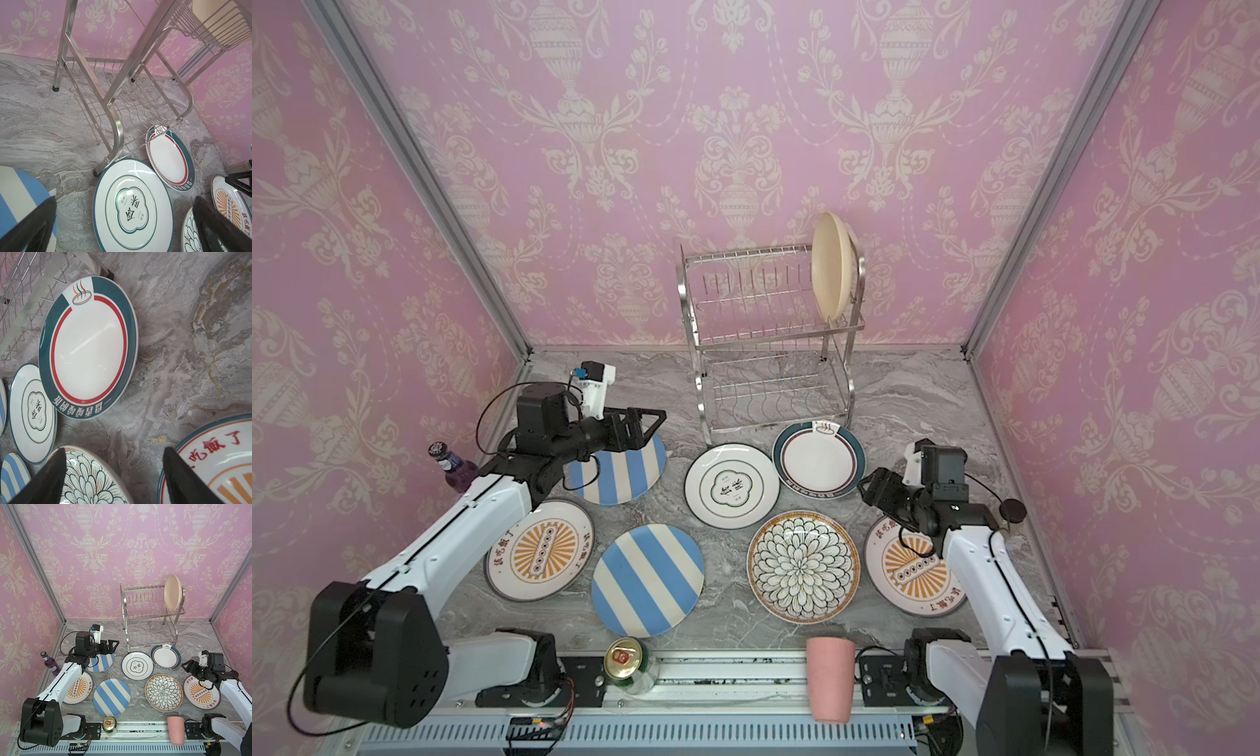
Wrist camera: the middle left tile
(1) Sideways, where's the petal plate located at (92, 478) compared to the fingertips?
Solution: To be in line with the petal plate located at (92, 478), the fingertips should slide 3.2 cm left.
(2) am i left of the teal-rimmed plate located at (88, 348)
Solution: nope
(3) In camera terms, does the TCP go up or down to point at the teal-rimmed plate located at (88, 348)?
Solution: Per the wrist feed, pointing the jaws at the teal-rimmed plate located at (88, 348) needs a move up.
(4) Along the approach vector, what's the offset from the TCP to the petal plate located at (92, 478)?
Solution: The along-axis distance from the fingertips to the petal plate located at (92, 478) works out to 6.8 cm.
